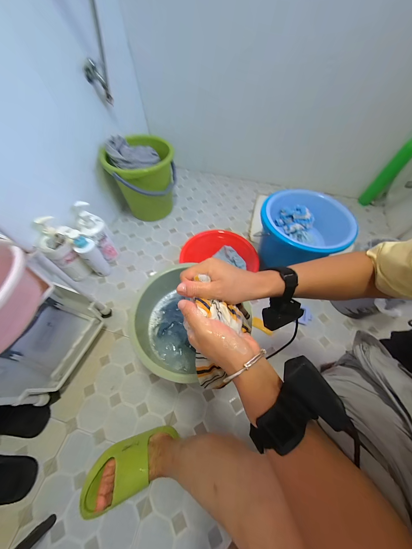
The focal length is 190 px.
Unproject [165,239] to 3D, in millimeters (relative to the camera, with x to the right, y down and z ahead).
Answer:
(-215, -186, 1007)

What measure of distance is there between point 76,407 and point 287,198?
3.503 ft

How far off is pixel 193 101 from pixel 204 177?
39.0 centimetres

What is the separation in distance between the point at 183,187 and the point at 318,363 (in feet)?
3.876

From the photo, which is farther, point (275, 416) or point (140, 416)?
point (140, 416)

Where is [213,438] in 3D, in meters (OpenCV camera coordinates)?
(0.014, 0.315, 0.365)

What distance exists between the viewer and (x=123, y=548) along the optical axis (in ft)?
1.579

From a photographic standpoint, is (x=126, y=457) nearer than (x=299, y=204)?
Yes

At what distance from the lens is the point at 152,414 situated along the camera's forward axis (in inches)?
24.43

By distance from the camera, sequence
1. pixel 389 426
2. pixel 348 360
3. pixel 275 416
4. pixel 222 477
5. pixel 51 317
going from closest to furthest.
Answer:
pixel 275 416, pixel 389 426, pixel 222 477, pixel 348 360, pixel 51 317

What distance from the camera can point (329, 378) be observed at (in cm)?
32.4

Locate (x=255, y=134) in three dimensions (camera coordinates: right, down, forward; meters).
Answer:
(0.302, -0.852, 1.154)

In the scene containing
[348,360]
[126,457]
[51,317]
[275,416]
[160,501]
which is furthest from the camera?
[51,317]

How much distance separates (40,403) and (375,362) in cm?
86.2

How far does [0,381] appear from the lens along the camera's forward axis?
23.00 inches

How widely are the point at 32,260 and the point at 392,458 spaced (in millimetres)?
693

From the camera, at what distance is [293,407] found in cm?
20.4

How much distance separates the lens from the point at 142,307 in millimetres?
679

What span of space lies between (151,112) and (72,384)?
1489 mm

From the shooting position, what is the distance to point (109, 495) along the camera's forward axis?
16.04 inches

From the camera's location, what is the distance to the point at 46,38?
583 mm

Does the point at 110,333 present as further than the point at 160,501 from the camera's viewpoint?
Yes

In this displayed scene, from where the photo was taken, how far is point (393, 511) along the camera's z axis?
18.5 cm
